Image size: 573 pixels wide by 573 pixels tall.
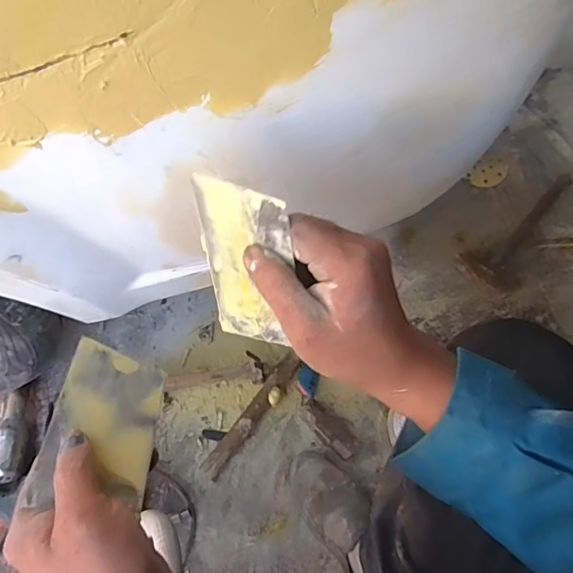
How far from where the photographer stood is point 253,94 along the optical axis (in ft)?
1.188

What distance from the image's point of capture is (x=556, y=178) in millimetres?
1206

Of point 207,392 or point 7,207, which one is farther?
point 207,392

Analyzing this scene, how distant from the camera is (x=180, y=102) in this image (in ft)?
1.148

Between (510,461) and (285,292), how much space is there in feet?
0.588

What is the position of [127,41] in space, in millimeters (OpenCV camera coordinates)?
(-103, -158, 301)

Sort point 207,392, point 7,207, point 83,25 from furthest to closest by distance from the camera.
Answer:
point 207,392 > point 7,207 > point 83,25

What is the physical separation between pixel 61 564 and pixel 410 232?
96.8 cm

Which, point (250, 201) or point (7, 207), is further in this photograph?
point (7, 207)

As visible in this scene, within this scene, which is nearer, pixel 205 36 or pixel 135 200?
pixel 205 36

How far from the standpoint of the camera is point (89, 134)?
35.6 cm

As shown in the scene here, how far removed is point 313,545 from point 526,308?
0.626 meters

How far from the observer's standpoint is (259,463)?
0.871m

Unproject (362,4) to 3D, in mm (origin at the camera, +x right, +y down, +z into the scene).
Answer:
(50, -188, 323)

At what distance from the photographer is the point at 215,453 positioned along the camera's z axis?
839 mm

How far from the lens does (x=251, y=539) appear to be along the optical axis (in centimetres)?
81.4

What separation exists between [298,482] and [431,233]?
23.82 inches

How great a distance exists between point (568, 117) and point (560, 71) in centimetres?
21.7

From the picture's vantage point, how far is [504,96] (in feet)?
1.510

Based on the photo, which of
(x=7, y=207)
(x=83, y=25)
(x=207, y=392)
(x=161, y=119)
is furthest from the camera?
(x=207, y=392)

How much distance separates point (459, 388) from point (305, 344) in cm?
10.9

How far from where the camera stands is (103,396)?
36.5 cm

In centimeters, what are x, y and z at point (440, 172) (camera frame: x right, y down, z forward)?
(15.8, -12.0, 52.0)
